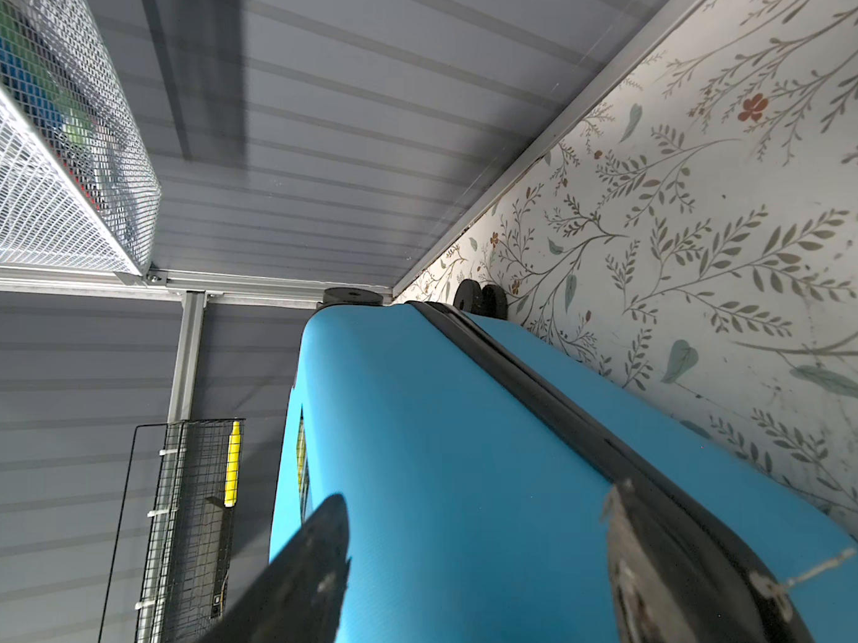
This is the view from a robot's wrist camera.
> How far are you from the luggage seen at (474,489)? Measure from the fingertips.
About 5.5 centimetres straight-line.
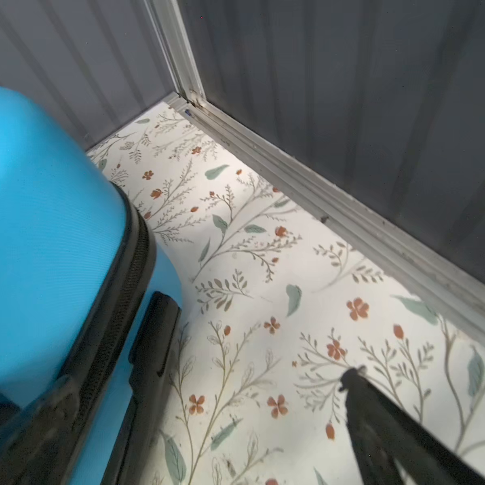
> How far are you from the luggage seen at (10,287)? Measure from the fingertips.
About 8.8 centimetres straight-line.
